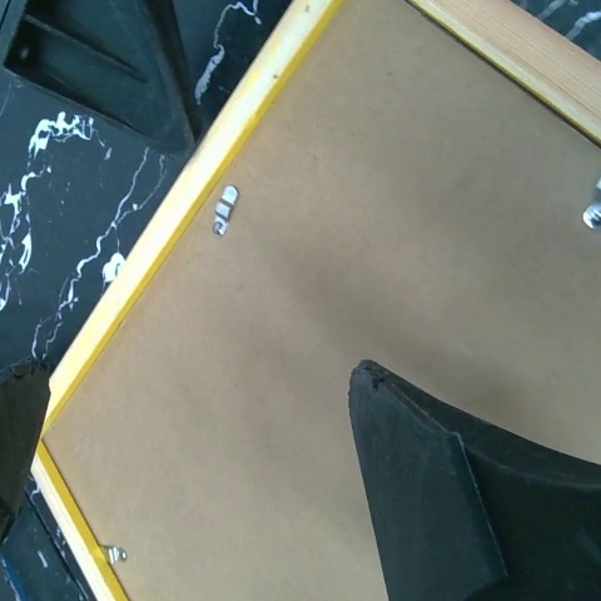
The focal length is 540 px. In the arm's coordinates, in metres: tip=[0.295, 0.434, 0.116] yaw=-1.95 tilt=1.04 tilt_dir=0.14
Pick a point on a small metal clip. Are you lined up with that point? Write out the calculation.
Small metal clip: at (231, 194)
Going straight down, the gripper lands at: (337, 345)
Gap right in the image ≈ -0.050 m
Gap up in the image ≈ 0.064 m
Image right, in the arm's axes = (cos(yaw), sin(yaw)) = (cos(-1.95), sin(-1.95)) = (-0.370, -0.929)
Image up, in the arm's axes = (-sin(yaw), cos(yaw)) = (0.929, -0.370)
Move = gap right × image right + gap up × image up = -0.050 × (-0.370, -0.929) + 0.064 × (0.929, -0.370) = (0.078, 0.023) m
Goal = tip + move = (0.295, 0.434) + (0.078, 0.023) = (0.373, 0.457) m
Length of the move = √(0.078² + 0.023²) = 0.081 m
Lined up (within 0.02 m)? 0.081 ≥ 0.02, so no
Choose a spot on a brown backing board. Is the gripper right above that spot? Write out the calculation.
Brown backing board: at (407, 256)
Going straight down, the gripper lands at: (337, 345)
Gap right in the image ≈ 0.028 m
Gap up in the image ≈ 0.034 m
Image right, in the arm's axes = (cos(yaw), sin(yaw)) = (cos(-1.95), sin(-1.95)) = (-0.370, -0.929)
Image up, in the arm's axes = (-sin(yaw), cos(yaw)) = (0.929, -0.370)
Move = gap right × image right + gap up × image up = 0.028 × (-0.370, -0.929) + 0.034 × (0.929, -0.370) = (0.021, -0.039) m
Goal = tip + move = (0.295, 0.434) + (0.021, -0.039) = (0.316, 0.395) m
Length of the move = √(0.021² + (-0.039)²) = 0.044 m
Lined up (within 0.02 m)? 0.044 ≥ 0.02, so no
